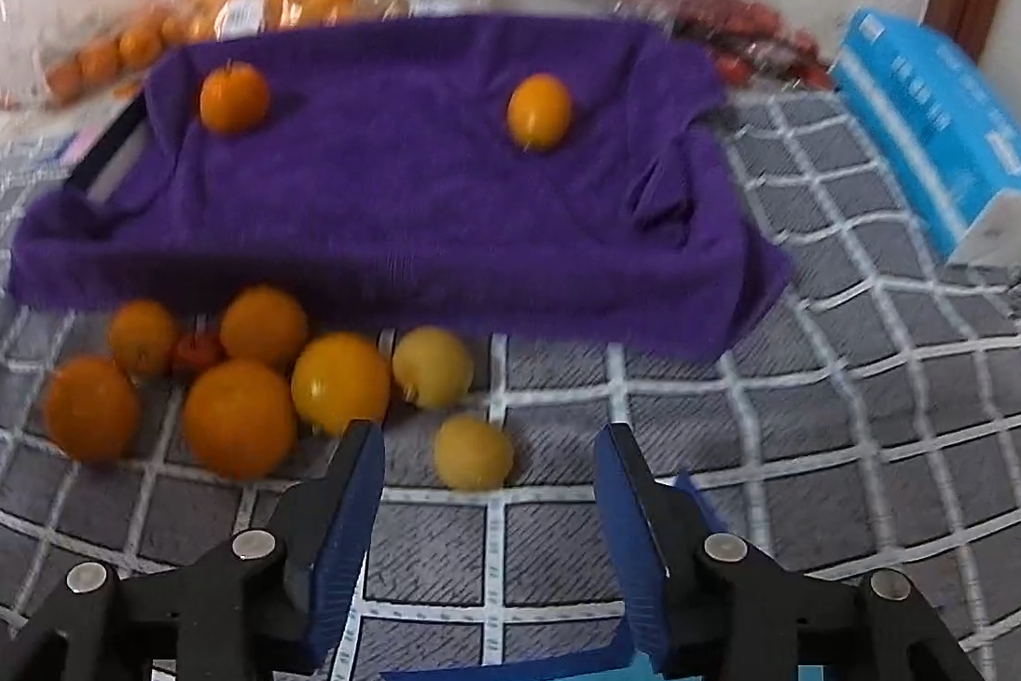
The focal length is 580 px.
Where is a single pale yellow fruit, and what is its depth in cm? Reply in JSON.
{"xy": [474, 451], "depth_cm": 16.9}
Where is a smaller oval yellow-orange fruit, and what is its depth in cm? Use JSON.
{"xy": [539, 111], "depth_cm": 26.3}
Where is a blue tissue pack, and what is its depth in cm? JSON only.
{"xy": [943, 132], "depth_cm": 20.7}
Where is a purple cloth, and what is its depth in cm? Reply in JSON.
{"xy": [383, 179], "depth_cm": 27.0}
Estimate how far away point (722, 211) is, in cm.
20.3
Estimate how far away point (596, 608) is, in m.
0.147
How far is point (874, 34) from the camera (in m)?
0.248
